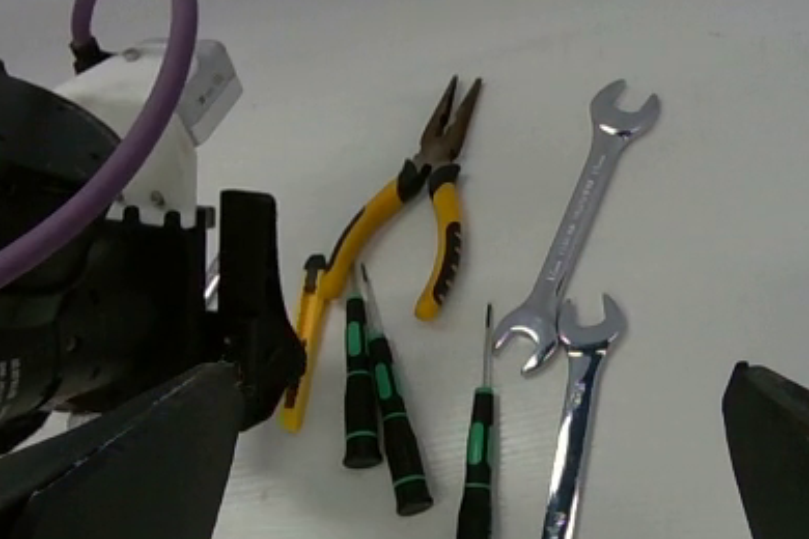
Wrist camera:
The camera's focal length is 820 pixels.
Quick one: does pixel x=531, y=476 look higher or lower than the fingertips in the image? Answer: lower
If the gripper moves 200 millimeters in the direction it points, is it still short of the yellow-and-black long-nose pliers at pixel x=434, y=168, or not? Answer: yes
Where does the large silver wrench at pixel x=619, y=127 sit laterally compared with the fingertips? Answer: right by 78 millimeters
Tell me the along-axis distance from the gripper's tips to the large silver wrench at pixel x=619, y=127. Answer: 279 millimeters
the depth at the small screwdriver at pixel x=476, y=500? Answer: 378 millimeters
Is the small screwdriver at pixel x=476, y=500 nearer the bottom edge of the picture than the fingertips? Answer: yes
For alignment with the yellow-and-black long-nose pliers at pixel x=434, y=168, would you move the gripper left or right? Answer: left
